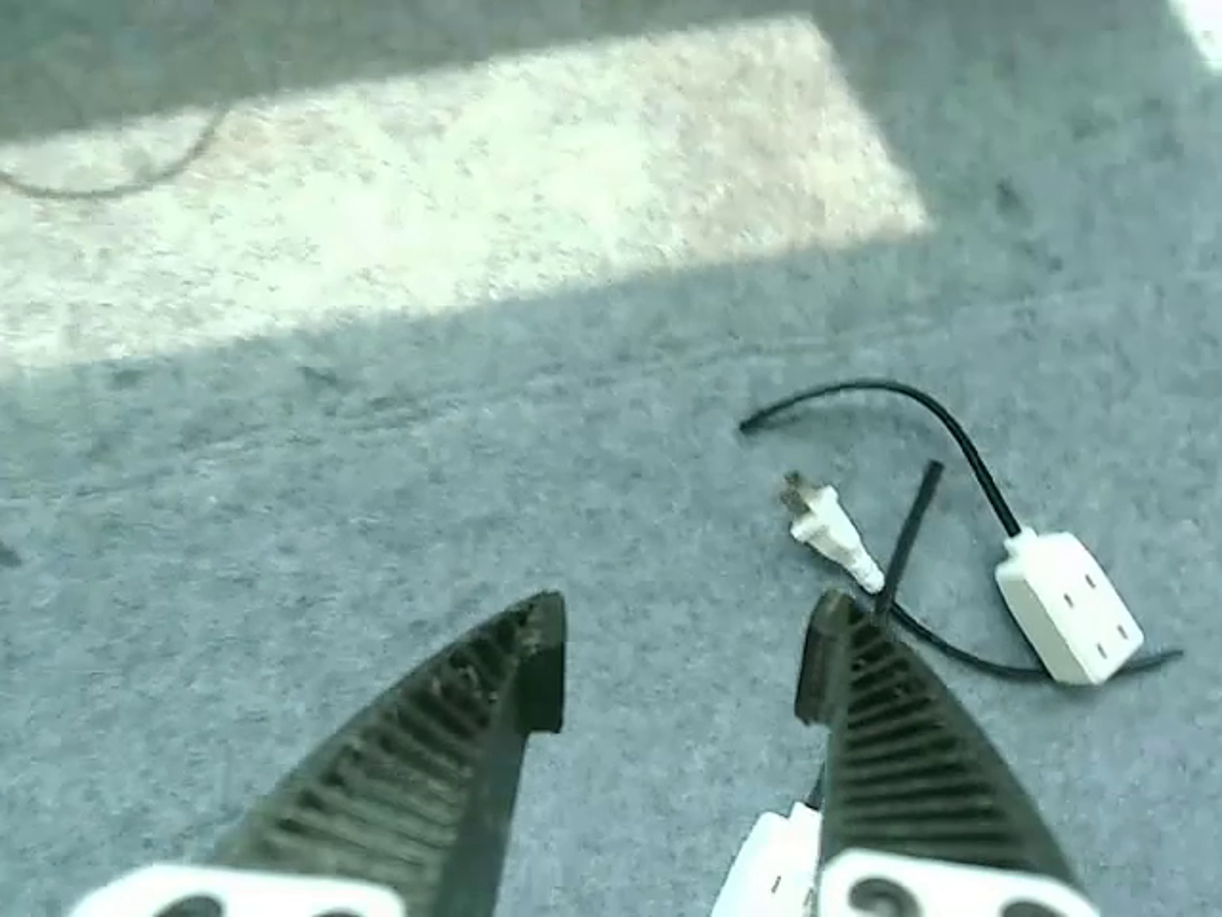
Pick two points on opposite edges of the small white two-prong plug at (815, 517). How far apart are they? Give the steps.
Actual size ≈ 4.3 cm
Endpoints: (789, 472), (850, 576)
Size in pixels = √((850 − 789)² + (576 − 472)²) = 121 px
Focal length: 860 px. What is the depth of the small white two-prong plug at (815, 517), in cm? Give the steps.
Distance from the camera = focal length × actual size ÷ size in pixels = 860 × 4.3 ÷ 121 = 30.6 cm
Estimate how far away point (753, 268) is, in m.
0.314
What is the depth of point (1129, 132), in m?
0.341
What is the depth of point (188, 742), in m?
0.277
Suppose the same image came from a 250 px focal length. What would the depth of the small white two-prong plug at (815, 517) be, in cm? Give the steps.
Distance from the camera = focal length × actual size ÷ size in pixels = 250 × 4.3 ÷ 121 = 8.9 cm
